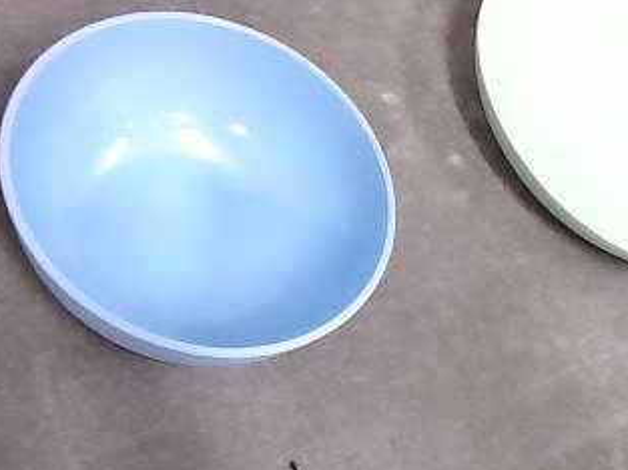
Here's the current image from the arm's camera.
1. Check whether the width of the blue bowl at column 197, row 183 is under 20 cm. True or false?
True
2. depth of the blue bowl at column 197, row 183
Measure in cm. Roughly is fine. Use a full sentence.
Relative to the camera, the blue bowl at column 197, row 183 sits at a depth of 36 cm.
